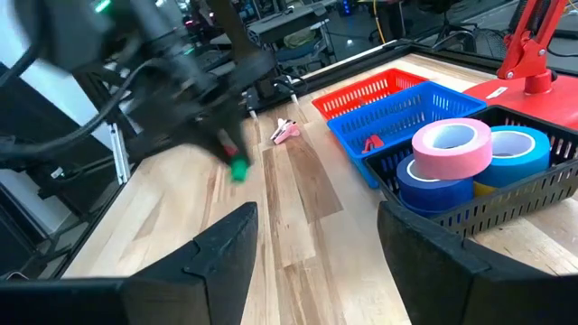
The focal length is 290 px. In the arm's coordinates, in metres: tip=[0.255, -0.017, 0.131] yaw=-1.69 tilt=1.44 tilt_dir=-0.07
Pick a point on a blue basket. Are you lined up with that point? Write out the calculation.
Blue basket: pixel (390, 118)
Spot straight below the gripper: below the picture
Gap right in the picture ≈ 0.091 m
Gap up in the picture ≈ 0.303 m
Picture right, in the arm's axes = (cos(yaw), sin(yaw)) = (cos(-1.69), sin(-1.69)) = (-0.119, -0.993)
Picture up, in the arm's axes = (-sin(yaw), cos(yaw)) = (0.993, -0.119)
Move = gap right · picture right + gap up · picture up = 0.091 · (-0.119, -0.993) + 0.303 · (0.993, -0.119) = (0.290, -0.126) m
Goal = tip + move = (0.255, -0.017) + (0.290, -0.126) = (0.545, -0.143) m
Distance to move = √(0.290² + (-0.126)²) = 0.316 m
Lined up (within 0.02 m)? 0.316 ≥ 0.02, so no
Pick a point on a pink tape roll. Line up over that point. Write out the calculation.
Pink tape roll: pixel (452, 141)
Spot straight below the gripper: below the picture
Gap right in the picture ≈ 0.107 m
Gap up in the picture ≈ 0.147 m
Picture right, in the arm's axes = (cos(yaw), sin(yaw)) = (cos(-1.69), sin(-1.69)) = (-0.119, -0.993)
Picture up, in the arm's axes = (-sin(yaw), cos(yaw)) = (0.993, -0.119)
Move = gap right · picture right + gap up · picture up = 0.107 · (-0.119, -0.993) + 0.147 · (0.993, -0.119) = (0.133, -0.124) m
Goal = tip + move = (0.255, -0.017) + (0.133, -0.124) = (0.388, -0.141) m
Distance to move = √(0.133² + (-0.124)²) = 0.182 m
Lined up before moving (within 0.02 m)? 0.182 ≥ 0.02, so no
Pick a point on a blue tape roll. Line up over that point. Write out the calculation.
Blue tape roll: pixel (520, 143)
Spot straight below the gripper: below the picture
Gap right in the picture ≈ 0.162 m
Gap up in the picture ≈ 0.143 m
Picture right, in the arm's axes = (cos(yaw), sin(yaw)) = (cos(-1.69), sin(-1.69)) = (-0.119, -0.993)
Picture up, in the arm's axes = (-sin(yaw), cos(yaw)) = (0.993, -0.119)
Move = gap right · picture right + gap up · picture up = 0.162 · (-0.119, -0.993) + 0.143 · (0.993, -0.119) = (0.123, -0.178) m
Goal = tip + move = (0.255, -0.017) + (0.123, -0.178) = (0.378, -0.195) m
Distance to move = √(0.123² + (-0.178)²) = 0.216 m
Lined up before moving (within 0.02 m)? 0.216 ≥ 0.02, so no
